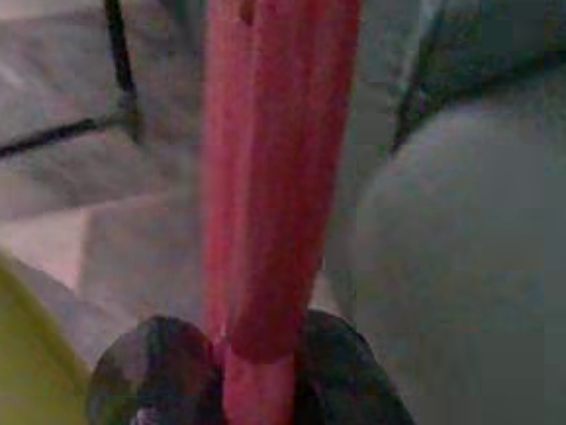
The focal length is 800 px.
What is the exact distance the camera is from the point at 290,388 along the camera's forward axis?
7.0cm

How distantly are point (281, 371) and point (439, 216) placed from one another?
43.6 cm

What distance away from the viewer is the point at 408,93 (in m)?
0.522

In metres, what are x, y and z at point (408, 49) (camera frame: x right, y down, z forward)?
(0.075, -0.098, 0.516)

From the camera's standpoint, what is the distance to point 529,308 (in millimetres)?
447

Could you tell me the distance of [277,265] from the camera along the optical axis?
2.54 inches

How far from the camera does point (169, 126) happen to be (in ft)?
3.123

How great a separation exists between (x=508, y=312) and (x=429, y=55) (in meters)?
0.159

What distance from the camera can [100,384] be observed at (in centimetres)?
7.6

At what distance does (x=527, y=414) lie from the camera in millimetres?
446

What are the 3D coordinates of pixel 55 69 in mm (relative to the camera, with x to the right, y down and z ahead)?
(-283, -178, 984)

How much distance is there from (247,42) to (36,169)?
884 millimetres

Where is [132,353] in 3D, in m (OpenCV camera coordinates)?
(-0.014, 0.013, 0.075)

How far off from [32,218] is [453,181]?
53.8 centimetres

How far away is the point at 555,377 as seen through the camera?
43.3cm

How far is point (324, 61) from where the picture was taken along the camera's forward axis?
0.062 m
